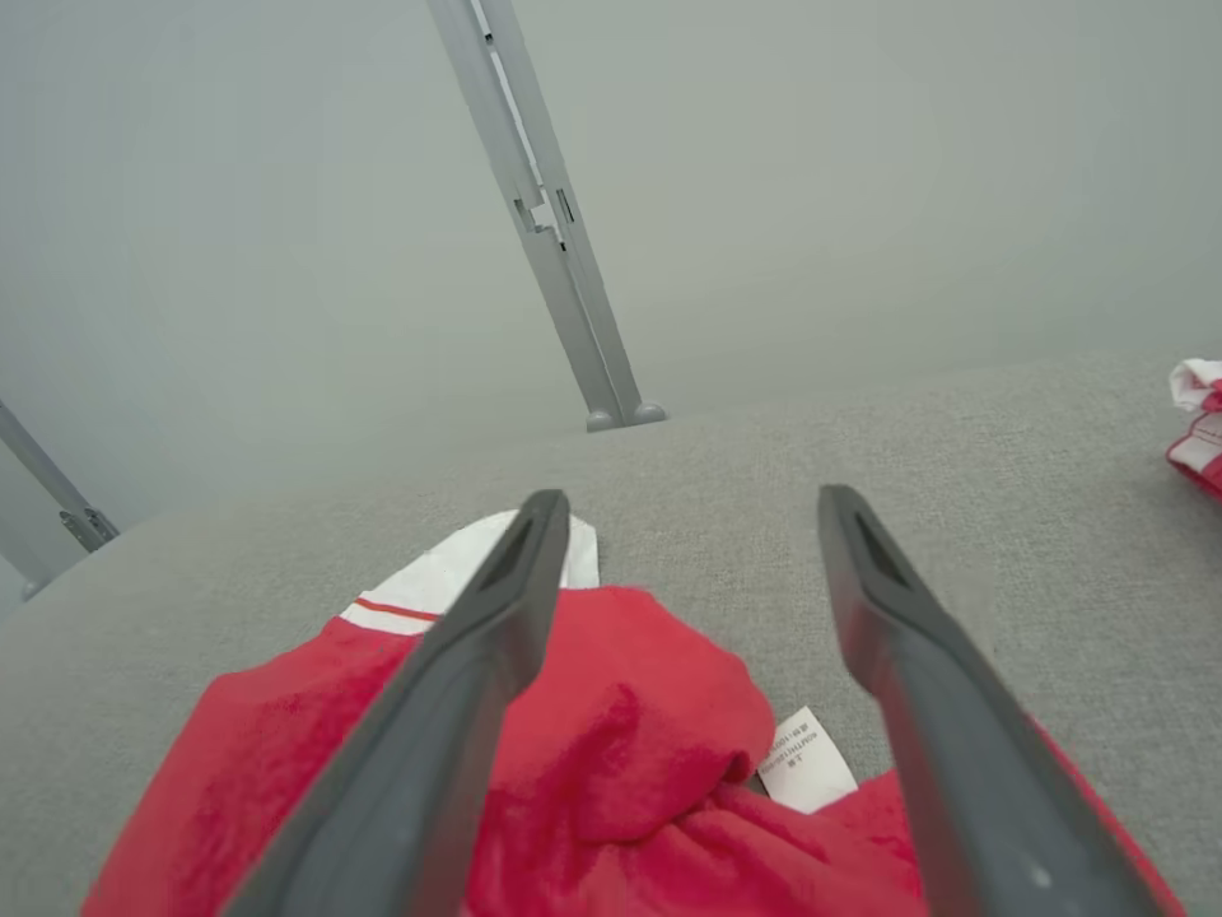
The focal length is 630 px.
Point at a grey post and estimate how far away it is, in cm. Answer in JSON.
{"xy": [574, 269], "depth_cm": 71.1}
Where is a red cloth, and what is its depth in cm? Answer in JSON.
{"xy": [632, 829], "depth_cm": 17.6}
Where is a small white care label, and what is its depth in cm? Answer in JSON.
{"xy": [806, 778], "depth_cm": 20.1}
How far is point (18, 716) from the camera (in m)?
0.359
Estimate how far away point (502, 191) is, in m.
0.676
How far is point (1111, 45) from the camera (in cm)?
51.3
